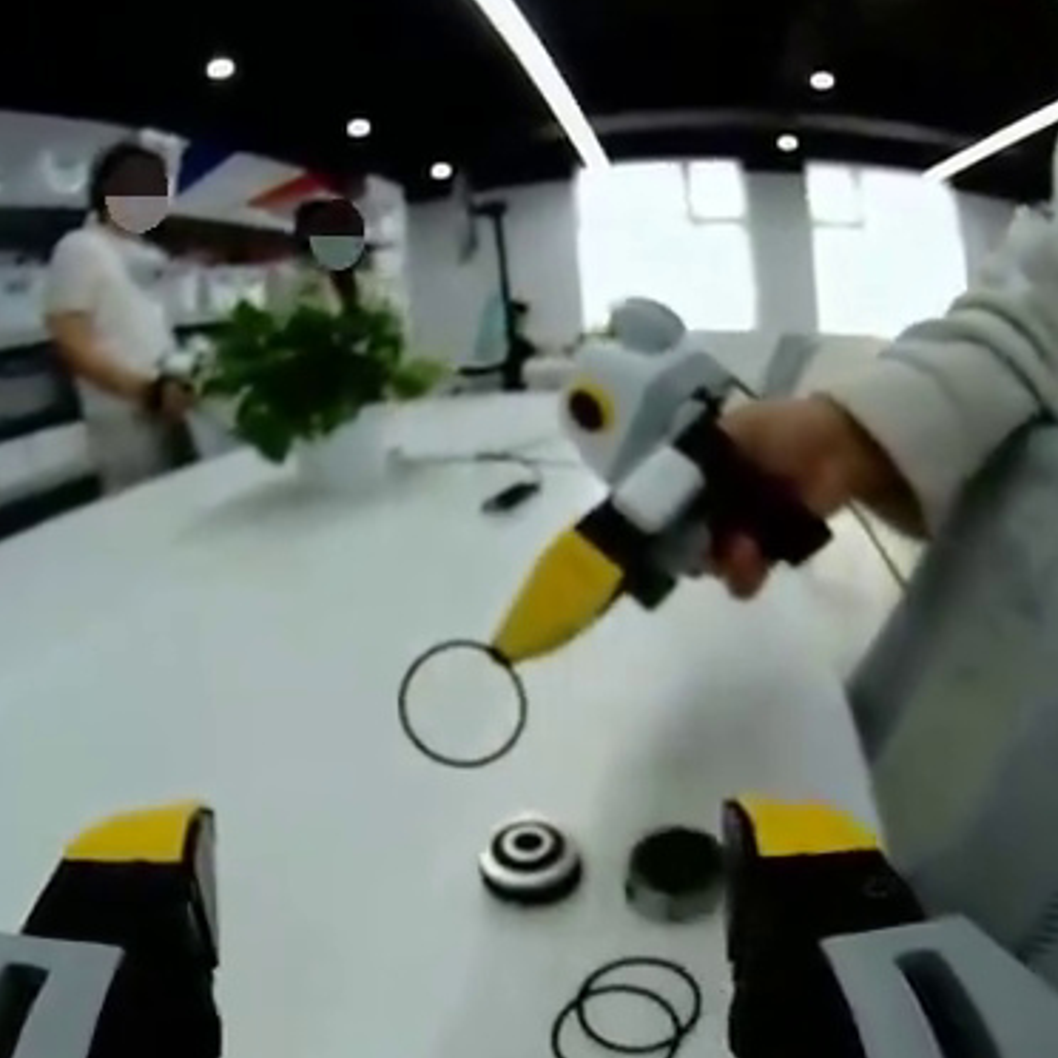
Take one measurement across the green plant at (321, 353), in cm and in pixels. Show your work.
True size ≈ 26.8 cm
Edges: (229, 397), (397, 318)
Apparent size = √((397 - 229)² + (397 - 318)²) = 186 px
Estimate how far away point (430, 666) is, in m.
0.406
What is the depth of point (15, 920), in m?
0.183
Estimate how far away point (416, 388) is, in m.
0.853
